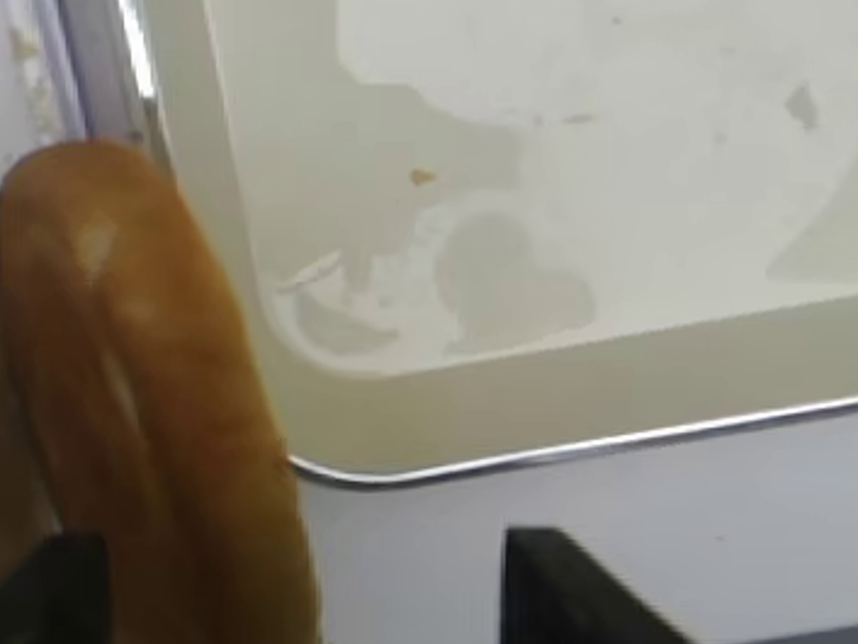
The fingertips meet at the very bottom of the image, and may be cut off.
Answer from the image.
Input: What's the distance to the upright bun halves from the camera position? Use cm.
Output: It's roughly 13.7 cm from the lens.
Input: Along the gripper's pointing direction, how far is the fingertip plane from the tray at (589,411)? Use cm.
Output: Something like 8.1 cm.
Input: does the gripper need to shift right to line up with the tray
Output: yes
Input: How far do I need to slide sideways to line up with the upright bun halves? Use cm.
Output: From here, 1.7 cm left.
